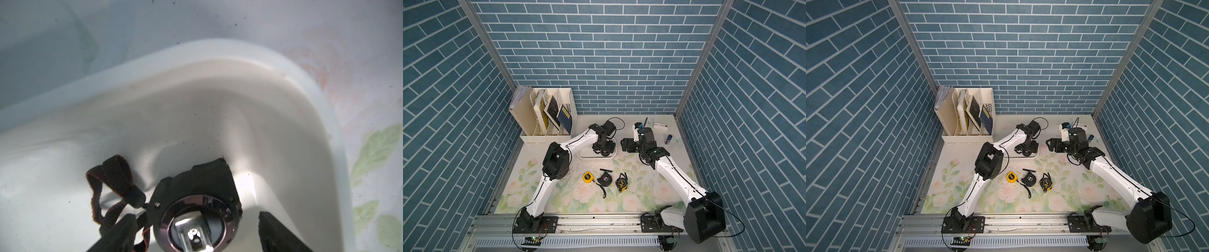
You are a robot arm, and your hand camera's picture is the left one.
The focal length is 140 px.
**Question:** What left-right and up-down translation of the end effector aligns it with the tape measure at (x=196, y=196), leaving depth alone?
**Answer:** Left 0.1 centimeters, then up 1.6 centimeters.

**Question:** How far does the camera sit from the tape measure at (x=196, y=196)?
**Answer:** 8.9 centimeters.

